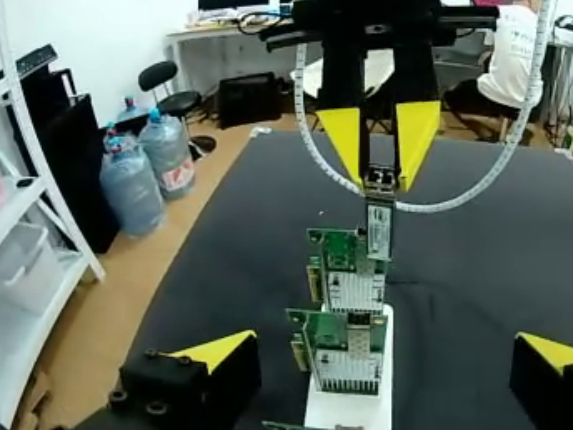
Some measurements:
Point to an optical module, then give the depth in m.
column 380, row 182, 0.153 m
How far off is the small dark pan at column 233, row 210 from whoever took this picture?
not visible
